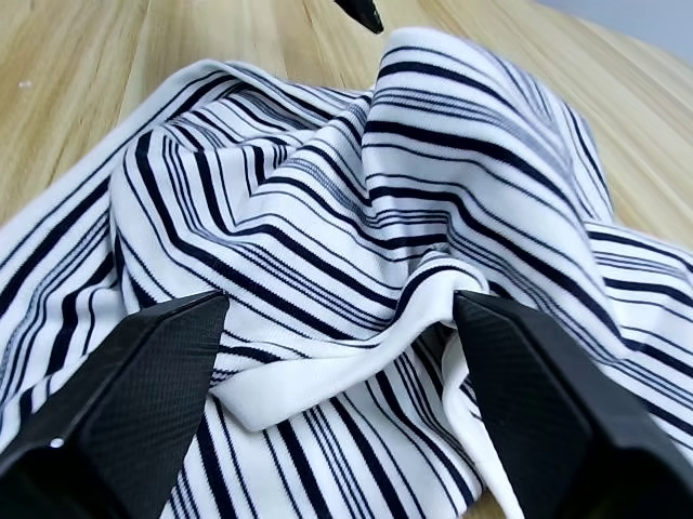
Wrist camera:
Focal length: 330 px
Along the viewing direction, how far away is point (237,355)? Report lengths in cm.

~9.9 centimeters

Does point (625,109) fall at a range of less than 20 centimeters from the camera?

no

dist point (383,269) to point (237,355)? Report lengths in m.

~0.060 meters

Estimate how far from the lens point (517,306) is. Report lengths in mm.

~76 millimeters

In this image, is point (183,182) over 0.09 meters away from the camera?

yes

